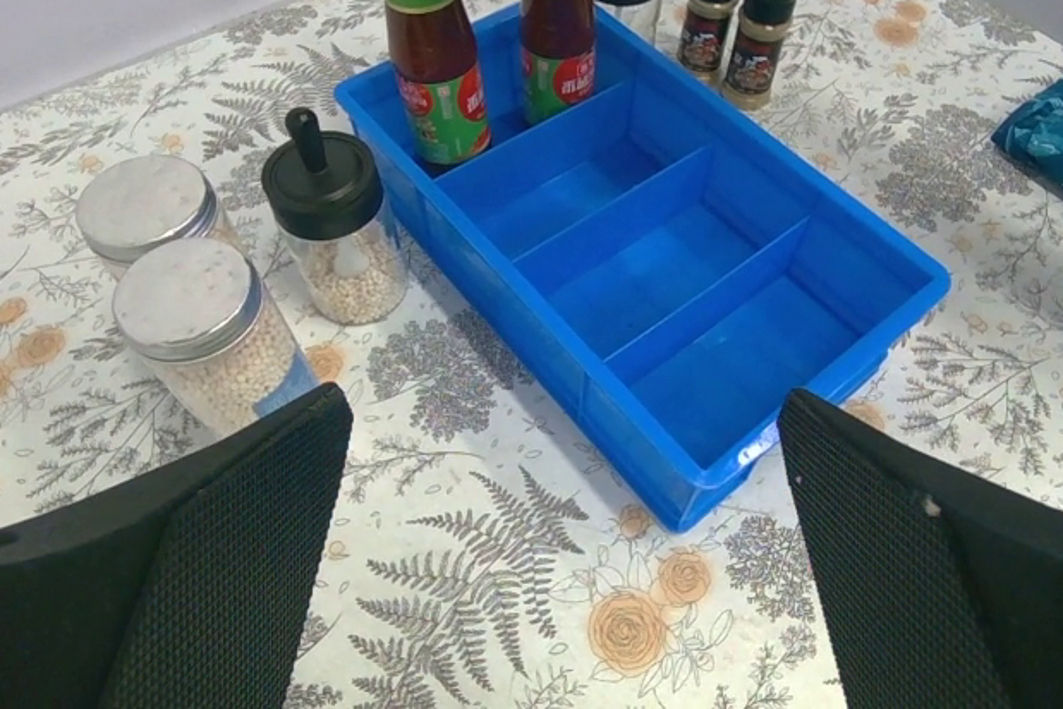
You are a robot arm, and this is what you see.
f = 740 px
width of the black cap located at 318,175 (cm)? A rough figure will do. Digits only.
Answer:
6
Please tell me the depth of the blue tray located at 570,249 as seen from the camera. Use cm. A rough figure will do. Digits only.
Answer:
46
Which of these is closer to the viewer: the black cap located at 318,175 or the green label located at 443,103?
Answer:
black cap
